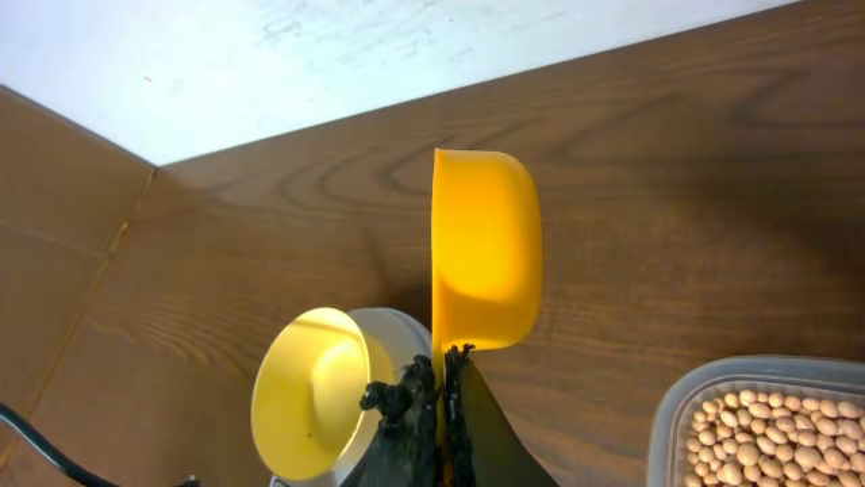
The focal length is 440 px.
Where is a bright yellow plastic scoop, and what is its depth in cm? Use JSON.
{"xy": [488, 256], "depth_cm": 10.0}
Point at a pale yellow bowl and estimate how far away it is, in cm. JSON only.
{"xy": [326, 359], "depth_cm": 36.9}
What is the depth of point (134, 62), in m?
0.601
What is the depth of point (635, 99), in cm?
35.9
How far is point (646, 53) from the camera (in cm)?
37.2
